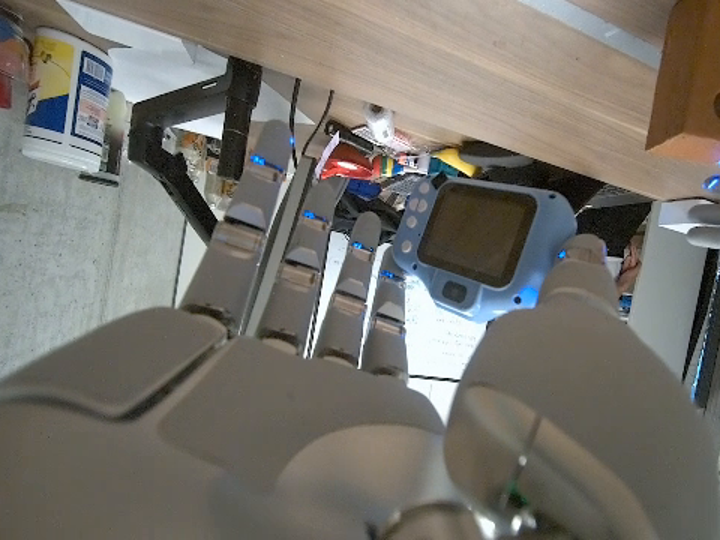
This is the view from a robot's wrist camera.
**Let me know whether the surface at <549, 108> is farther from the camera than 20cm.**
Yes.

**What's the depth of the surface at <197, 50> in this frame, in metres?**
Approximately 0.526m.

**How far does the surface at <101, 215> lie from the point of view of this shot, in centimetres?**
Approximately 125.4cm.

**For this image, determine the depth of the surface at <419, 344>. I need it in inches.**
Approximately 79.5in.

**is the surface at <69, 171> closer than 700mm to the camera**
No.

